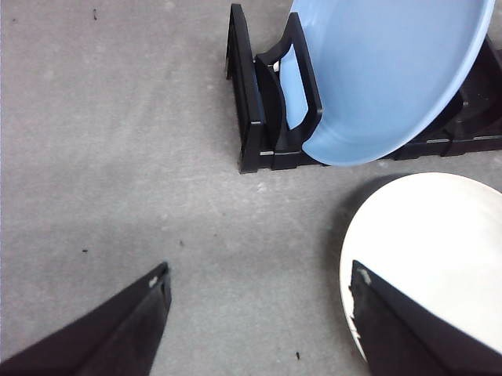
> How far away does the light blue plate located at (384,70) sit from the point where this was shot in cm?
It's about 27.2cm away.
